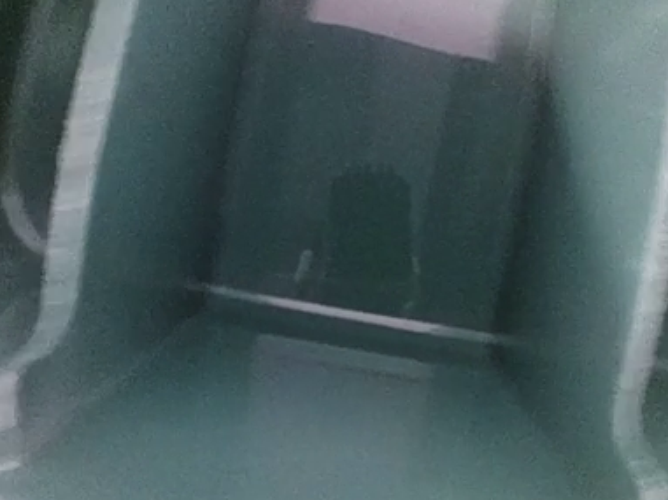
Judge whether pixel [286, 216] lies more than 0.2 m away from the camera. nope
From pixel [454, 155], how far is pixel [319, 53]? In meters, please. approximately 0.039 m
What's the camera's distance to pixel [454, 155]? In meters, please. approximately 0.134 m
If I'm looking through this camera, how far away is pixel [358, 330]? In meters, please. approximately 0.134 m
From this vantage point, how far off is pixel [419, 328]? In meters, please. approximately 0.134 m
